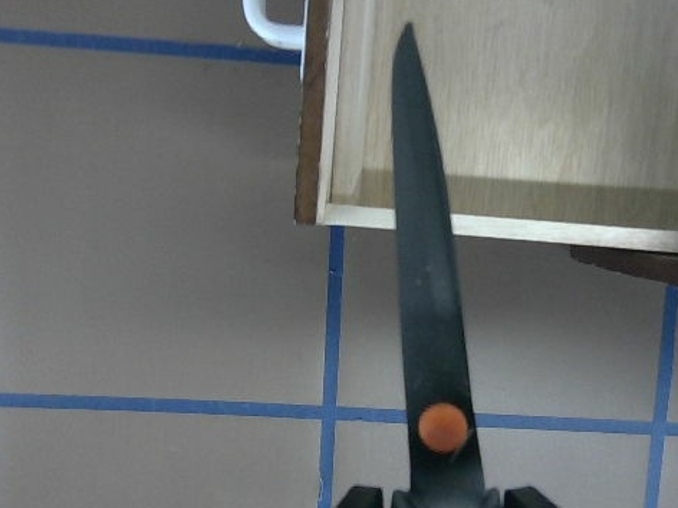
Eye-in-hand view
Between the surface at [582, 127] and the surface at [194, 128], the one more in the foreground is the surface at [582, 127].
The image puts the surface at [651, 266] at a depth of 31.2 cm.
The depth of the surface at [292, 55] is 45.2 cm.
